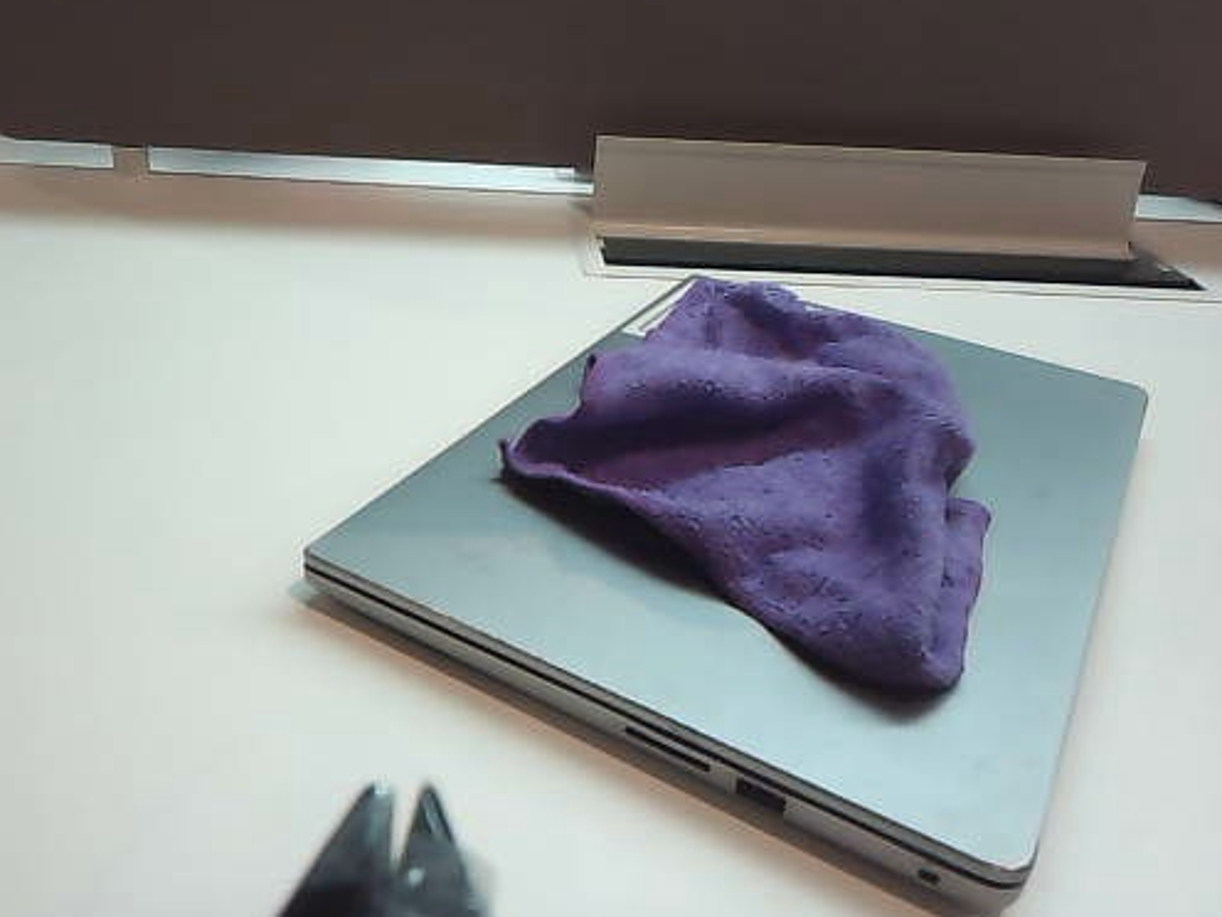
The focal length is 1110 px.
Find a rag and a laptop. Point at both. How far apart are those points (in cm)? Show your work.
Rag: pixel (784, 467), depth ≈ 39.2 cm
Laptop: pixel (513, 555), depth ≈ 37.4 cm
Gap across the image ≈ 9.9 cm
Depth gap = 39.2 - 37.4 = 1.8 cm
Straight-line distance = √(gap across the image² + depth gap²) = √(9.9² + 1.8²) = 10.1 cm
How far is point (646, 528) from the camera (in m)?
0.40
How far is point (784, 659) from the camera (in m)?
0.34
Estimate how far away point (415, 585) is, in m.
0.36
